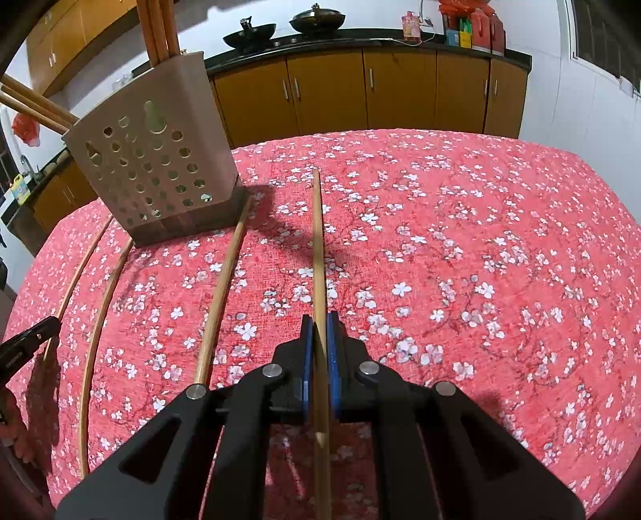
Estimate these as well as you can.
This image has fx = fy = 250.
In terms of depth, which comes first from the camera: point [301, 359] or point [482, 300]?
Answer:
Point [301, 359]
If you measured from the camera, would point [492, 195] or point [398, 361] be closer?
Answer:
Point [398, 361]
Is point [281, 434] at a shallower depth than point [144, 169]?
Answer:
Yes
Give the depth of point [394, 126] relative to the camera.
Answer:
1.189 m
